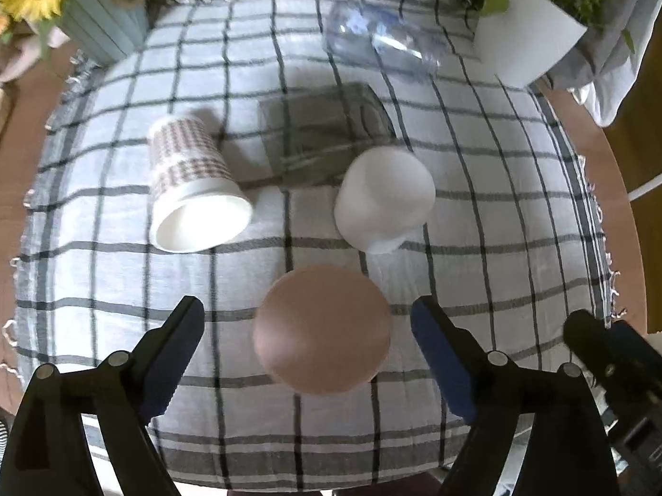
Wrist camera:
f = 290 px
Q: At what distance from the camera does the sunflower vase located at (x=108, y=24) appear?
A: about 23.2 centimetres
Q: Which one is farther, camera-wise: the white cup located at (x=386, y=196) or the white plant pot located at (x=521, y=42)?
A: the white plant pot
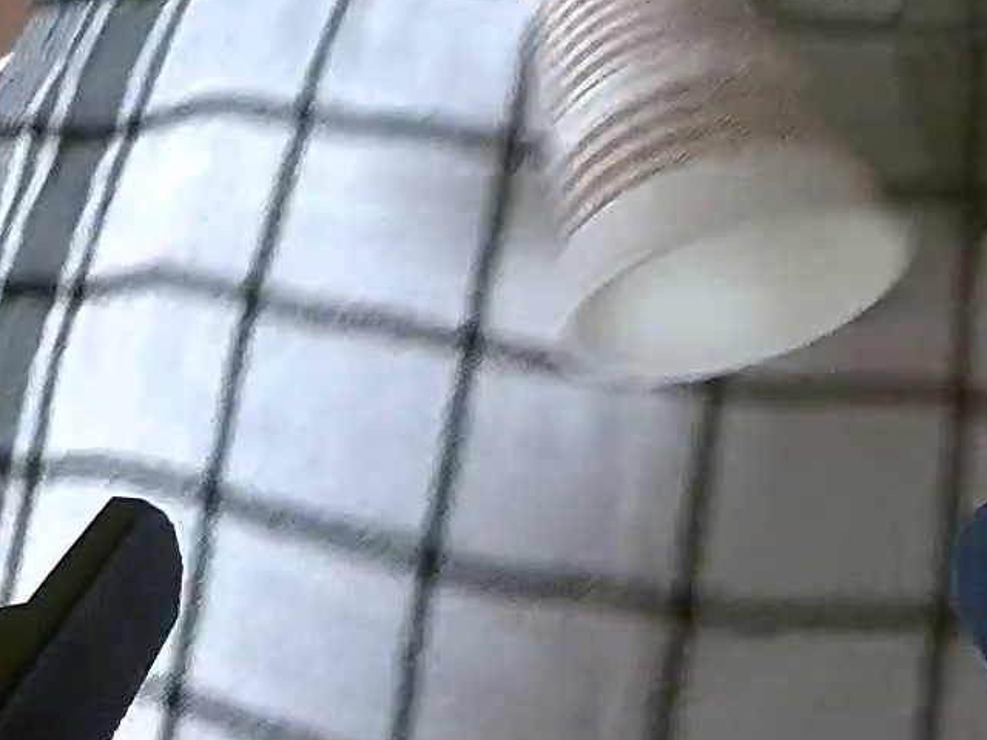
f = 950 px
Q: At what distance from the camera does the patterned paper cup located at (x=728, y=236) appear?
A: about 17.3 centimetres
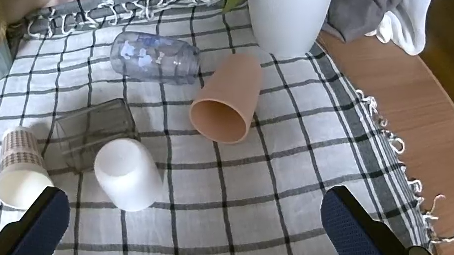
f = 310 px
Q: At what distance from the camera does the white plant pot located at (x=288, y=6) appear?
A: about 40.3 centimetres
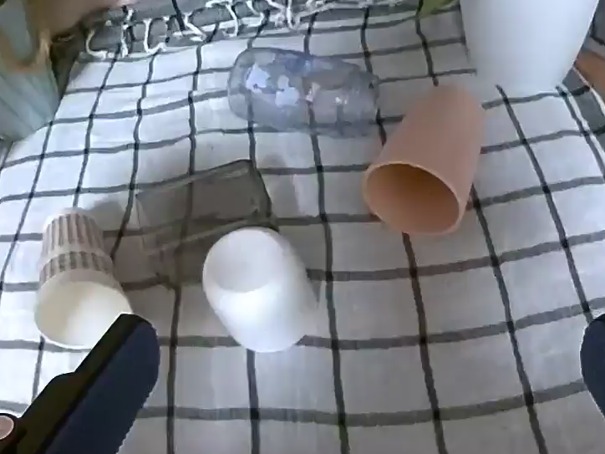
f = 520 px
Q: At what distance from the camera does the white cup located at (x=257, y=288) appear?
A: about 29.2 centimetres
